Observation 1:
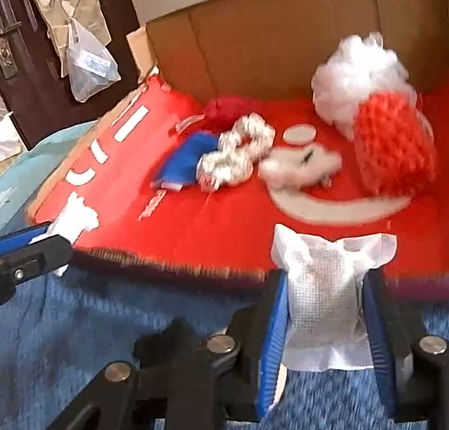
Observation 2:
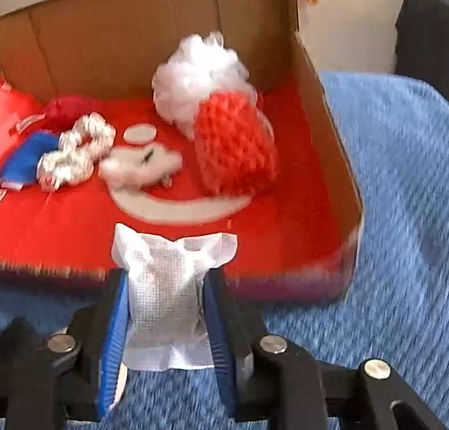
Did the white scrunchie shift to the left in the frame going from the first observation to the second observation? yes
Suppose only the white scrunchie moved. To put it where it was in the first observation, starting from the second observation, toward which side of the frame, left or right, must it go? right
